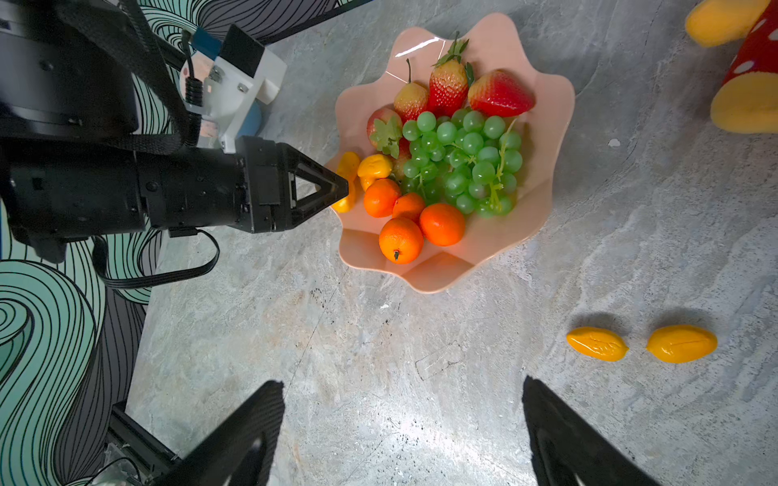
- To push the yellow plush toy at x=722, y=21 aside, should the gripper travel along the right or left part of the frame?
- Right
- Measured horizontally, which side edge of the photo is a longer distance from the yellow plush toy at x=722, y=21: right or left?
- Left
